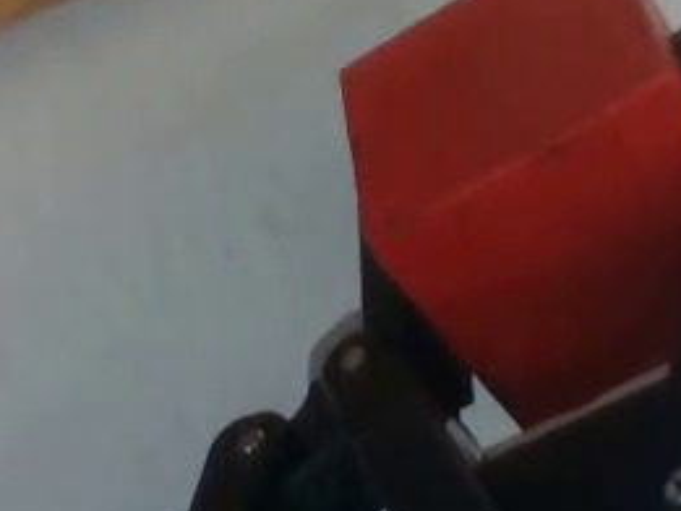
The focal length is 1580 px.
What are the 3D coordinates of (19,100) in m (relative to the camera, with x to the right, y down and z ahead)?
(-0.085, -0.041, 0.431)

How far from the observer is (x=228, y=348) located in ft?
1.567

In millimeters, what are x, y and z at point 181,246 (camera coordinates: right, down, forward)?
(-46, -3, 457)

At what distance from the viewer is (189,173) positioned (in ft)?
1.455

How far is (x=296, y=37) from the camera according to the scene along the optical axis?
16.56 inches

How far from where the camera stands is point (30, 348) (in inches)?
18.79

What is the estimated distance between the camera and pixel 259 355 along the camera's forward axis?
1.573 feet

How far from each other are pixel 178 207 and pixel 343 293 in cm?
5.5

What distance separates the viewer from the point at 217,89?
42.9 cm

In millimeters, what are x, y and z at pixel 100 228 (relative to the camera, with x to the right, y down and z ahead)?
(-68, -8, 454)

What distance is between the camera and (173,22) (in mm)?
418

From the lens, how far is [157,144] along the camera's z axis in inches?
17.25

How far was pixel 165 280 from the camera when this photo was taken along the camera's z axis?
464mm
